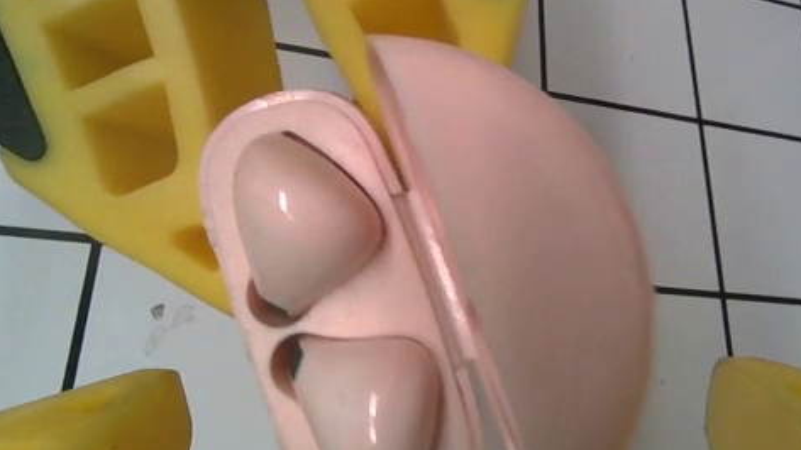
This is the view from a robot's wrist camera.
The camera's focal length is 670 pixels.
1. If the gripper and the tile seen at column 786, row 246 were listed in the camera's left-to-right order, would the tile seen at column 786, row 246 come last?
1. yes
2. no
1
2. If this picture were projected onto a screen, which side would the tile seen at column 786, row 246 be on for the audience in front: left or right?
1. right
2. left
1
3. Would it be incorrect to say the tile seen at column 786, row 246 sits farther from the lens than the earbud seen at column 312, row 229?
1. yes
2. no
2
